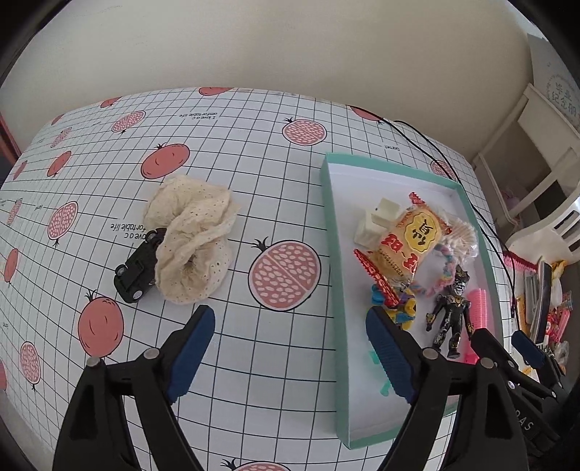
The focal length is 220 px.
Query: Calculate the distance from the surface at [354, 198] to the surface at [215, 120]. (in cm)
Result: 23.6 cm
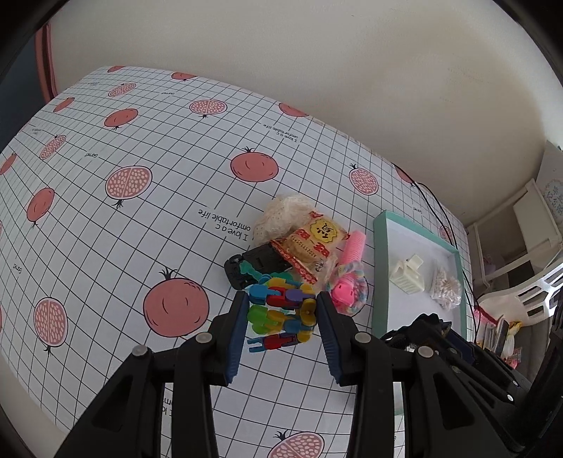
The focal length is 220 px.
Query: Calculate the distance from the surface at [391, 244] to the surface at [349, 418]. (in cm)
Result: 26.1 cm
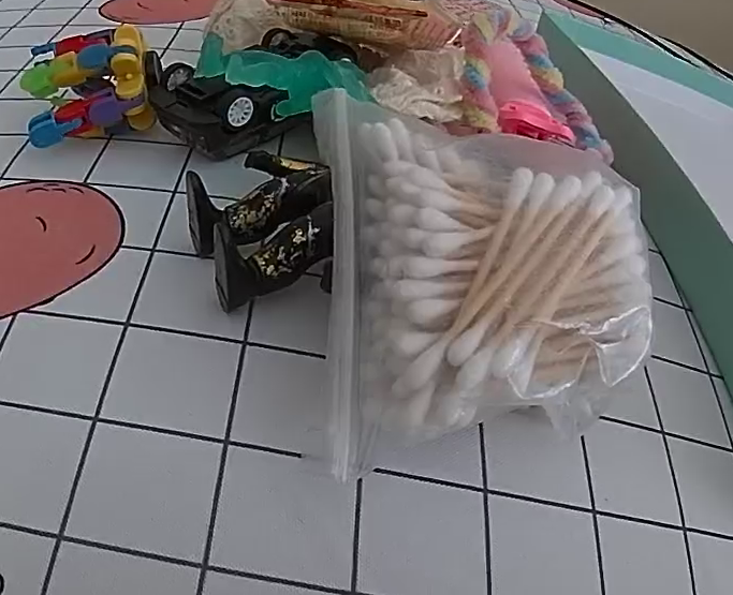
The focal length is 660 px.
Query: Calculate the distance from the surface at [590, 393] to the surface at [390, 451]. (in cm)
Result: 5.0 cm
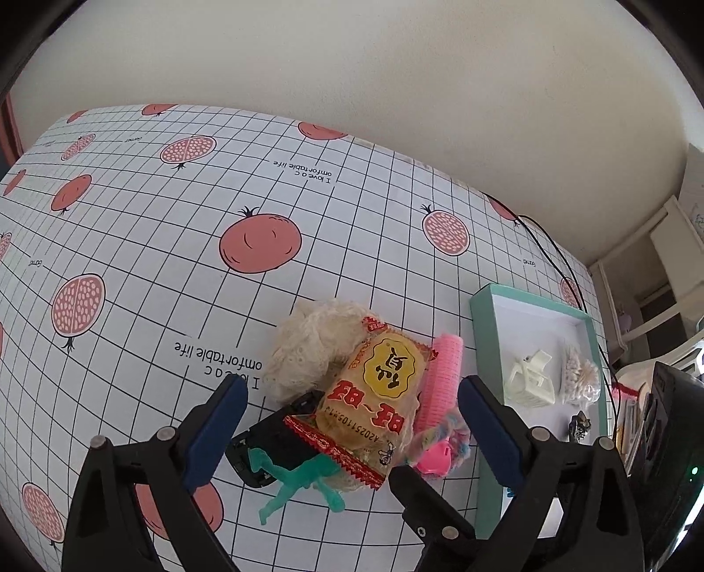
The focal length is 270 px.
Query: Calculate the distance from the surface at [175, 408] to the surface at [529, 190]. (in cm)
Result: 57.5 cm
